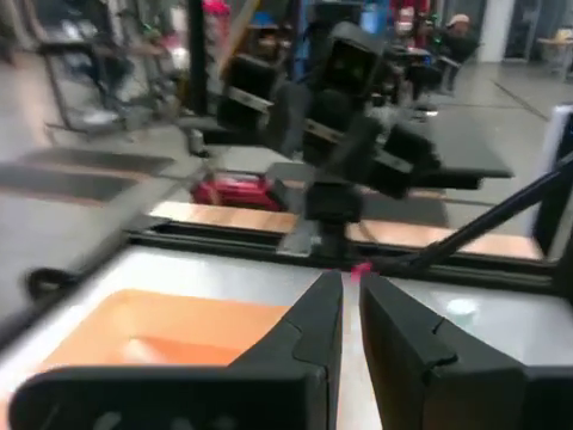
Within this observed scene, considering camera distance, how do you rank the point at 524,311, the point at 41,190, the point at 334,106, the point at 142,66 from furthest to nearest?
the point at 142,66, the point at 41,190, the point at 524,311, the point at 334,106

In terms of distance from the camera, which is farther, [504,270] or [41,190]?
[41,190]

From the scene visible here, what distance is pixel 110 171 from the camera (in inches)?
129.67

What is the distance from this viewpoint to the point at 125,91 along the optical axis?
14.447 ft

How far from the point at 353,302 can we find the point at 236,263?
0.548 metres

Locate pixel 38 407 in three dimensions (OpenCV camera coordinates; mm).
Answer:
(-23, 18, 37)

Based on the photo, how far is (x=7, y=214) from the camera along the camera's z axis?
105.17 inches

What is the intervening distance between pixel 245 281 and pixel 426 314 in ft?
1.767

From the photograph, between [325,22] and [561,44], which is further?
[561,44]

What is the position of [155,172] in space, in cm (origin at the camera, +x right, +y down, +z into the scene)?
(-106.3, -34.6, 325.7)

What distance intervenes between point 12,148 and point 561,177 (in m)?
4.482

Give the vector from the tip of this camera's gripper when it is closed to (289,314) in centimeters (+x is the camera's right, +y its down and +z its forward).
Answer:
(-1.8, -0.1, -3.3)

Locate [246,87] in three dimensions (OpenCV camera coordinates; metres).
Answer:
(-0.034, -0.111, 0.342)

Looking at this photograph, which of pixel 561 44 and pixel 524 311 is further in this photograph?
pixel 561 44

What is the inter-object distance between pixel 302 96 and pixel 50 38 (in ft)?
13.813

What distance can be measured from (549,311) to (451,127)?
0.698m

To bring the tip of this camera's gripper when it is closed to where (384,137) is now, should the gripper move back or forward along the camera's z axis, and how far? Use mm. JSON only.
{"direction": "forward", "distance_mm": 242}

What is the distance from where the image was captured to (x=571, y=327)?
1.559ft

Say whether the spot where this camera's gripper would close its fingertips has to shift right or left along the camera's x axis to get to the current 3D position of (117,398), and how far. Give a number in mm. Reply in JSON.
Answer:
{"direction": "left", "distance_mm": 34}

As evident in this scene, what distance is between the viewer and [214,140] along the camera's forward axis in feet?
3.168

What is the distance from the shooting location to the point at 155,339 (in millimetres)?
493

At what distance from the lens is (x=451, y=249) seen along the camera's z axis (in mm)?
566

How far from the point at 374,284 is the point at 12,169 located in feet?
13.191

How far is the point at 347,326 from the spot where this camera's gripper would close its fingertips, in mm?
419

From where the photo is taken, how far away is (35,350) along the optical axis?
0.497 meters

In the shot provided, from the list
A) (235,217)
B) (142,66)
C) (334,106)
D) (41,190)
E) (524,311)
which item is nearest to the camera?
(334,106)

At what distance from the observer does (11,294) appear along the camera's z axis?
6.394ft
